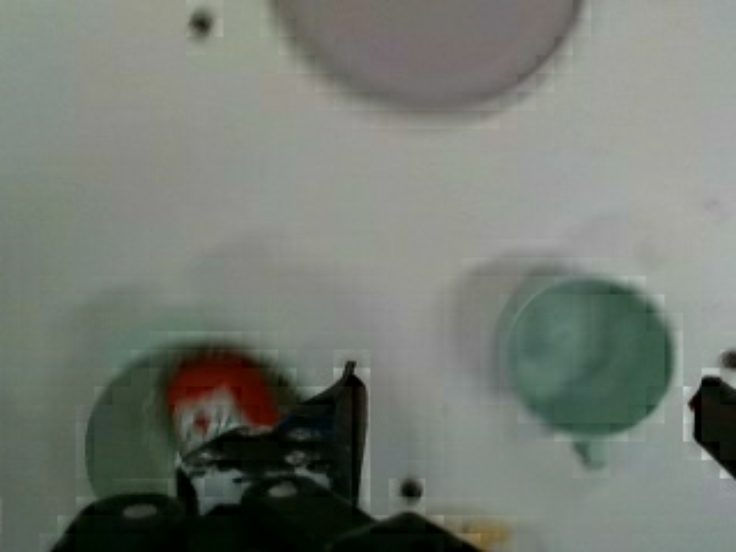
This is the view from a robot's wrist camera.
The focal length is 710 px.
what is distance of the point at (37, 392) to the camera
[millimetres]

539 mm

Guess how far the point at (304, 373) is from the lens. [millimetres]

538 mm

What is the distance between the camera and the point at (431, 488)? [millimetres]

537 mm

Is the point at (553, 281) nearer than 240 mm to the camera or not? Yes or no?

no

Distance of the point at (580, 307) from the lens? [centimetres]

53.5 cm

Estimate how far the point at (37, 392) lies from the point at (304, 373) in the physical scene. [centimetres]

19.8 cm

